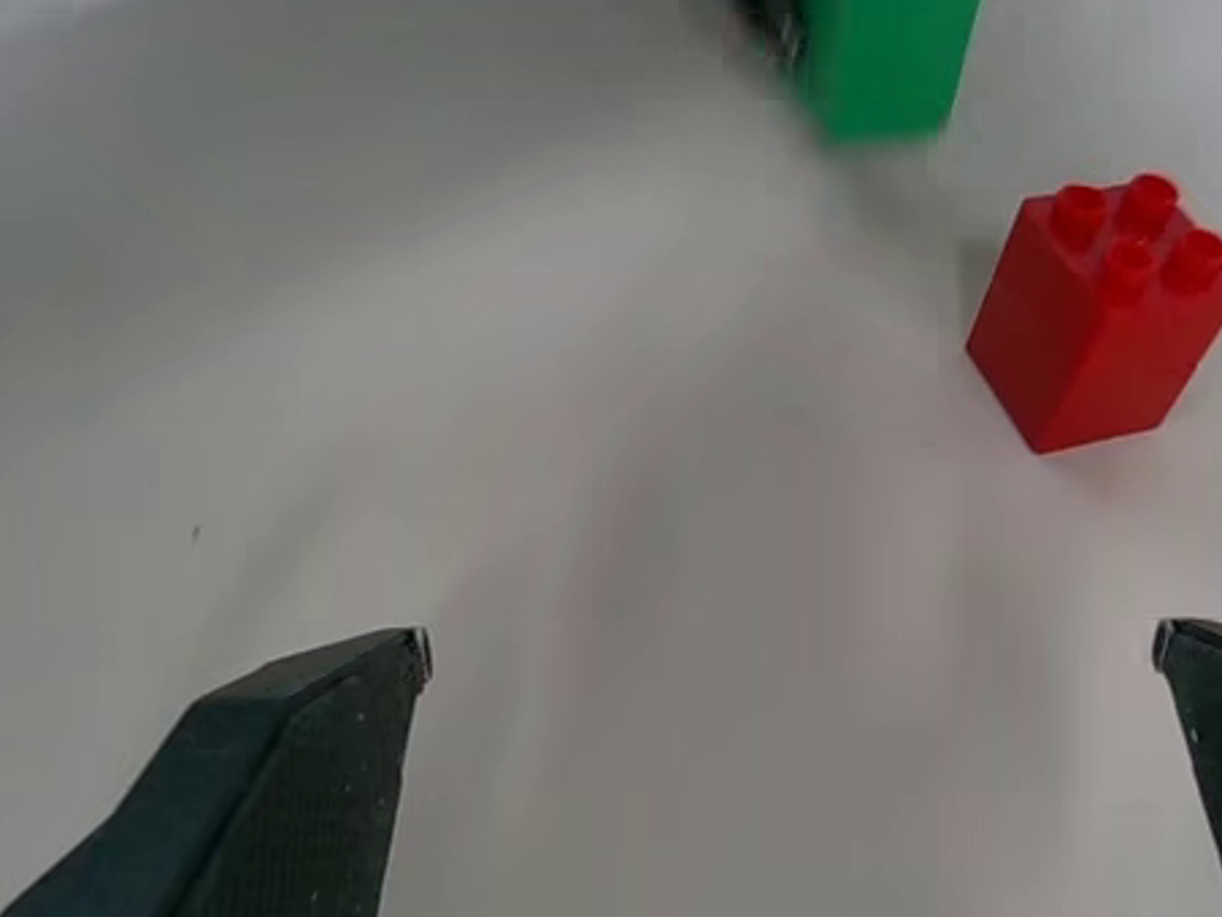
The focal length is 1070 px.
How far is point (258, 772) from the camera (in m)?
0.069
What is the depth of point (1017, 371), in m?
0.203
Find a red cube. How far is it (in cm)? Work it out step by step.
Position in the image: (1109, 293)
Edge pixels: (1019, 429), (1172, 187)
Apparent size = √((1172 − 1019)² + (429 − 187)²) = 286 px
True size ≈ 5.0 cm
Distance from the camera = focal length × true size ÷ apparent size = 1070 × 5.0 ÷ 286 = 18.7 cm
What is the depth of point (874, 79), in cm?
22.6
